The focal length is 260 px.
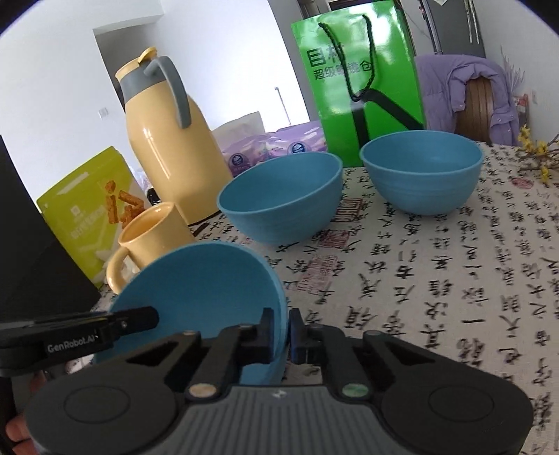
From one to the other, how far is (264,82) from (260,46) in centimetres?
41.5

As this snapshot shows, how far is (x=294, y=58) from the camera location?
6.890 ft

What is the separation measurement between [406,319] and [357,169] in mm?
294

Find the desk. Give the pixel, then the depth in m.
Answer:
(437, 266), 0.207 m

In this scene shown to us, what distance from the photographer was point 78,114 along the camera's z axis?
5.344ft

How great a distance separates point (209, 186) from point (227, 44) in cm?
275.9

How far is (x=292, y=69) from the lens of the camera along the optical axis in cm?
210.0

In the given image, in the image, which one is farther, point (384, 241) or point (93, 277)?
point (93, 277)

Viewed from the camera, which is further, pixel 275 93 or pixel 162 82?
pixel 275 93

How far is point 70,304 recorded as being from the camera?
30.3cm

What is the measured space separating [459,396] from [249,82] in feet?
9.859

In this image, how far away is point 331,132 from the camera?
0.398m

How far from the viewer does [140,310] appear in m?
0.168

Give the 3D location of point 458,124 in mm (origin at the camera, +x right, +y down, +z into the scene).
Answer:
(663, -479, 714)

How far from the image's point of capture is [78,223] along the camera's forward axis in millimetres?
346

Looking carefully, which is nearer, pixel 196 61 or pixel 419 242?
pixel 419 242

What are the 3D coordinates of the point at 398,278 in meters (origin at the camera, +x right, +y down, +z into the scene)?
(0.105, 0.023, 0.214)

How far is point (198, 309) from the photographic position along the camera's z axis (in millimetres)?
192
